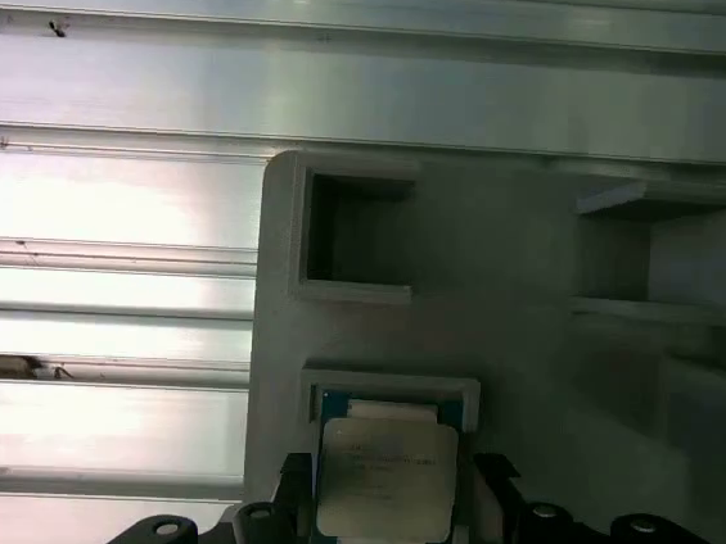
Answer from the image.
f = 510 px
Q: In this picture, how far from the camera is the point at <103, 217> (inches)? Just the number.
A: 6.9
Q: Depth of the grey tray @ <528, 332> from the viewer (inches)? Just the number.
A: 6.9
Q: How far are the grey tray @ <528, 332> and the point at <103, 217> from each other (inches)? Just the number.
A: 6.0
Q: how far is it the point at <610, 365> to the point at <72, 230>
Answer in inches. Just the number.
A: 7.6
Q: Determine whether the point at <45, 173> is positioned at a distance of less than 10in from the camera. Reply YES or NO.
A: YES
